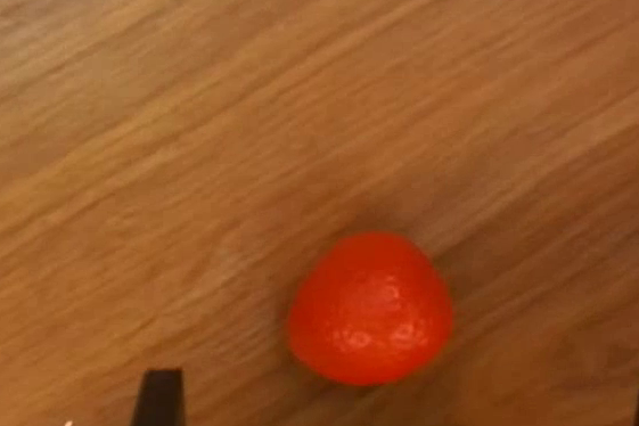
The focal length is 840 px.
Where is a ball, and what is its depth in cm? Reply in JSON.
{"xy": [371, 309], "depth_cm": 22.5}
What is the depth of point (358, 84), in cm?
24.4
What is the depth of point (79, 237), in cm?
25.4
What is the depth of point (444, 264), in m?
0.260
